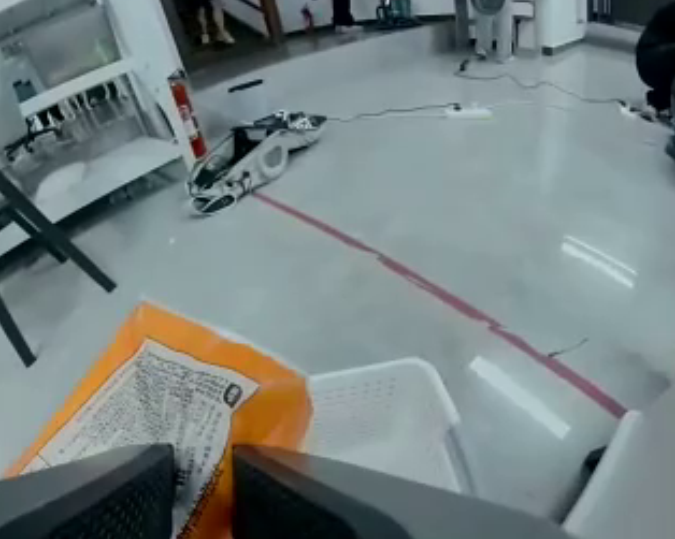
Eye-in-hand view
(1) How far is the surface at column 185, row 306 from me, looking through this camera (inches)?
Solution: 29.7 inches
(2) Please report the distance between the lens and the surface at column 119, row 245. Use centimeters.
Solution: 100.5 centimeters
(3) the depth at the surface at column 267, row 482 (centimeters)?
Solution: 8.4 centimeters
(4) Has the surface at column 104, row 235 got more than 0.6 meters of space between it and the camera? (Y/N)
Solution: Y
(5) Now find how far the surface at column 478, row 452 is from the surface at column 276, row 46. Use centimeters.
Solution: 439.3 centimeters
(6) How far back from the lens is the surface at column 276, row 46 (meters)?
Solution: 3.594 meters
